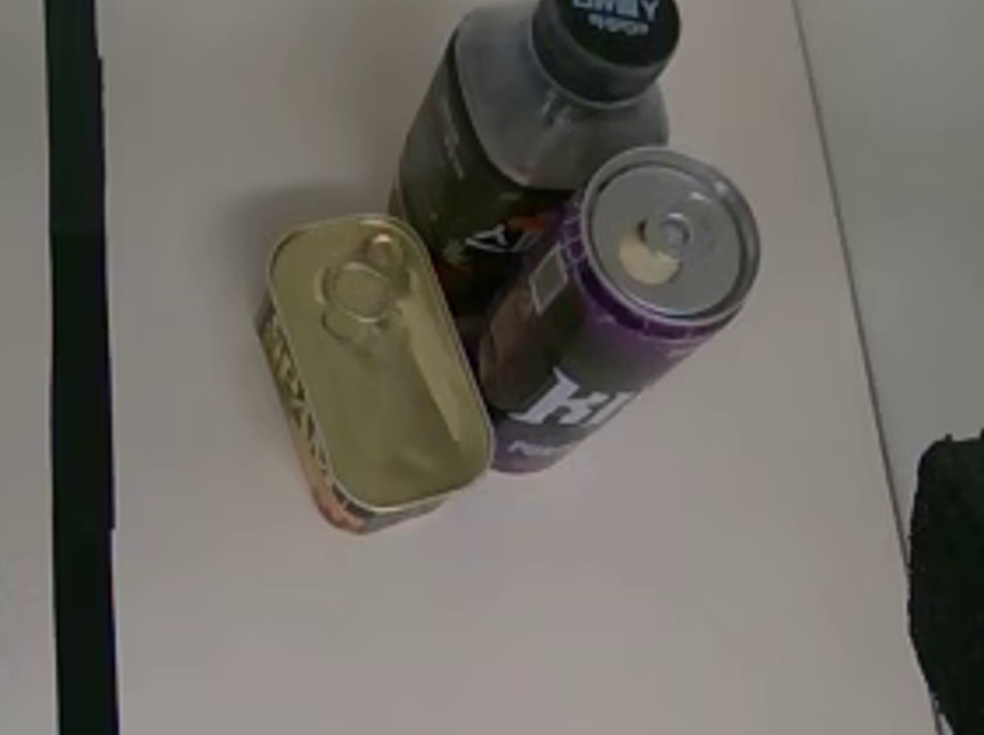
(1) How wide is the can at (649, 264) from the gripper's point of view?
(A) 17 mm
(B) 49 mm
(C) 24 mm
(D) 35 mm
Solution: B
(2) the depth at the can at (649, 264)?
(A) 107 mm
(B) 202 mm
(C) 381 mm
(D) 720 mm
Solution: C
(3) What's the camera depth reading for the bottle at (548, 85)?
(A) 218 mm
(B) 733 mm
(C) 400 mm
(D) 119 mm
Solution: C
